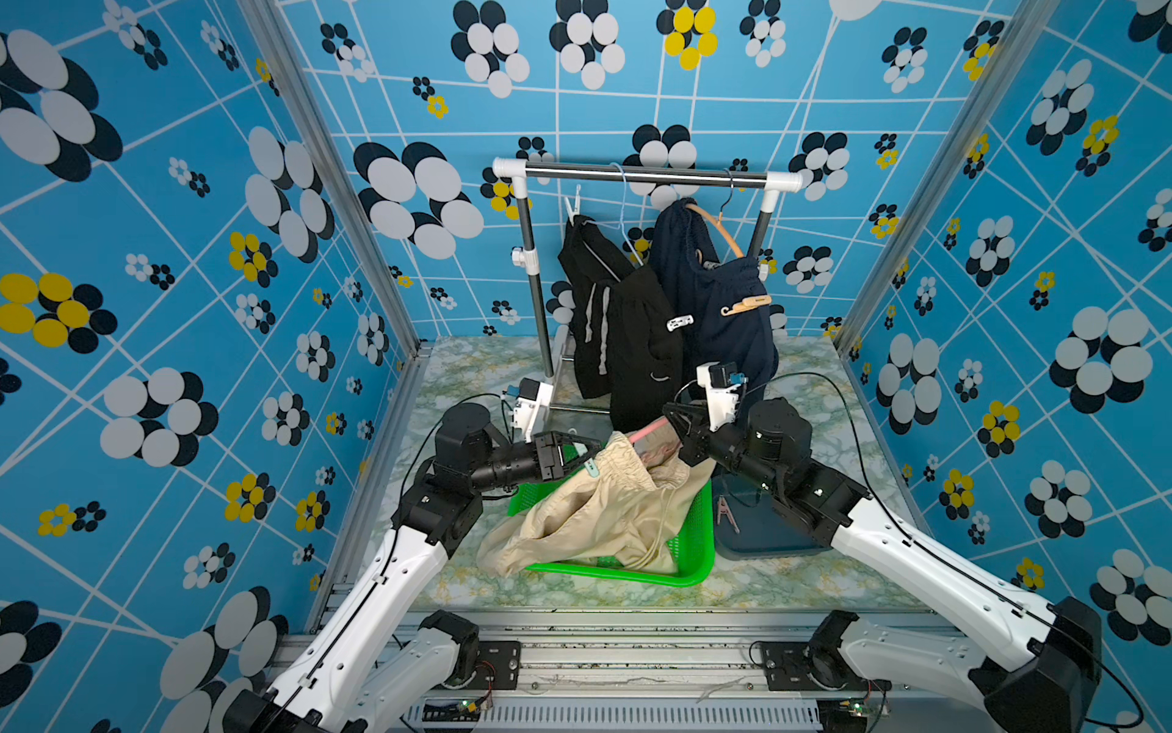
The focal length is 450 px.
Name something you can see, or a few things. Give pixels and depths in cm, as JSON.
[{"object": "aluminium base rail", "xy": [582, 672], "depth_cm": 75.8}, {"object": "white metal clothes rack", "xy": [525, 256], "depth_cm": 82.4}]
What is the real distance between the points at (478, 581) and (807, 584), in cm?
61.6
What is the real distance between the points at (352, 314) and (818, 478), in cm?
97.5
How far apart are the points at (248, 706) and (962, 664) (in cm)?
70.2
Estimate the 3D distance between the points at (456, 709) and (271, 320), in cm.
70.5
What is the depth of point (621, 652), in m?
0.777
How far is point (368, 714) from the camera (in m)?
0.473
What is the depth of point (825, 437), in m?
1.042
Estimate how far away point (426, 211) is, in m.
0.975
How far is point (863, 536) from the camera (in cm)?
48.4
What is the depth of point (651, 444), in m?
0.825
